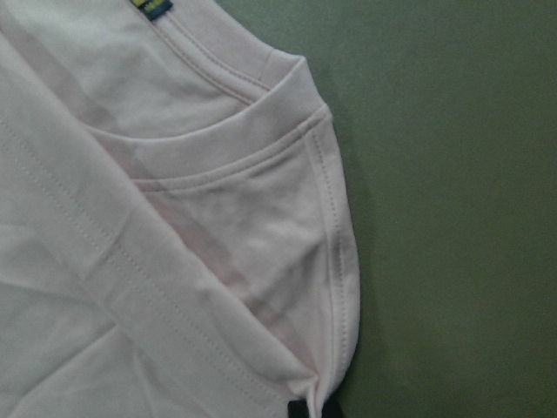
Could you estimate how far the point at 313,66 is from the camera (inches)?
6.1 inches
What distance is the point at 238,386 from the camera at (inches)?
5.9 inches
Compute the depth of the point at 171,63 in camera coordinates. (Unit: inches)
6.2 inches
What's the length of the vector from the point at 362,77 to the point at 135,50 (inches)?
3.5 inches
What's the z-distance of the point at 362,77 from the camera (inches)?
6.0 inches
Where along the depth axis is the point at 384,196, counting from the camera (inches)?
6.0 inches
